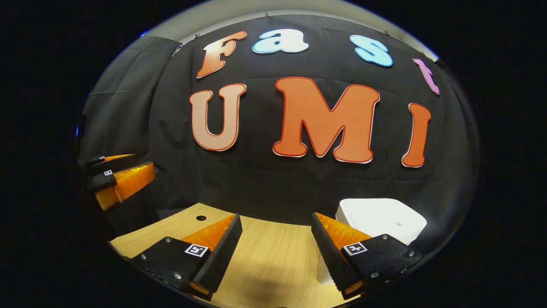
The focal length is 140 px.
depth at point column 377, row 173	40.5 centimetres
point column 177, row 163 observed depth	52.9 centimetres
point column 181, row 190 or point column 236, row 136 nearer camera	point column 236, row 136
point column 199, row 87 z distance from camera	45.1 centimetres
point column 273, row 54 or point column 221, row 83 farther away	point column 221, row 83
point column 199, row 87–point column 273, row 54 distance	34.1 centimetres
